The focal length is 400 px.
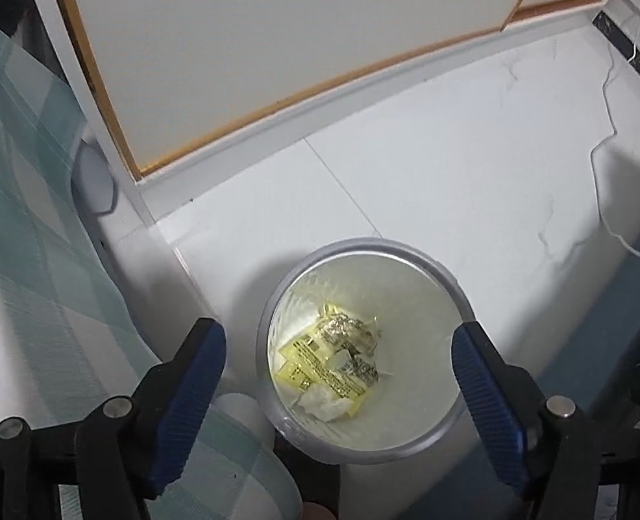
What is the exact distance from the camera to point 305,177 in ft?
2.065

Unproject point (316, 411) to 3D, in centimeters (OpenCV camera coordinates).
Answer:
(-0.6, 19.8, 49.5)

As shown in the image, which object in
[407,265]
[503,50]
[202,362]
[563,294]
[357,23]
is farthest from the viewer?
[503,50]

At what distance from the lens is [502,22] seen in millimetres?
660

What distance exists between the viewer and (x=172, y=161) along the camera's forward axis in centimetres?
47.1

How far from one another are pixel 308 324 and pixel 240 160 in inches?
10.33

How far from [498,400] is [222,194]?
0.571m

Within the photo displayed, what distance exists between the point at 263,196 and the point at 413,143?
0.946 ft

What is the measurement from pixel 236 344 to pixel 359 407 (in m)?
0.187

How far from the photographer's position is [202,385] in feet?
0.313

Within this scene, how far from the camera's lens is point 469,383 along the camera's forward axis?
9.7 cm

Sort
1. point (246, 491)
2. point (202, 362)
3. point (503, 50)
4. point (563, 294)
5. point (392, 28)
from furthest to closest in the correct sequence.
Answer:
point (503, 50), point (563, 294), point (392, 28), point (246, 491), point (202, 362)

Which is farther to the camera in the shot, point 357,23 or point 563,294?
point 563,294

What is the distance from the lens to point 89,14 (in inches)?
8.78

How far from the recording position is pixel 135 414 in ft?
0.239

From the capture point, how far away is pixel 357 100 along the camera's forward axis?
0.640 meters

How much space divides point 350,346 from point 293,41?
15.54 inches

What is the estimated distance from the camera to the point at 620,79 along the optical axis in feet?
3.008

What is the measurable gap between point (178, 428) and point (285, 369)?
452 mm

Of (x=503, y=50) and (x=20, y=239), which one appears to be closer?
(x=20, y=239)

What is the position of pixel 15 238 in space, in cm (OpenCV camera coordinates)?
(-15.5, -0.7, 16.0)

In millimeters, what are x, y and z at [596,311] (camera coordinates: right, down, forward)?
(486, 102, 583)

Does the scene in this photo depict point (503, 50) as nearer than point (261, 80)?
No
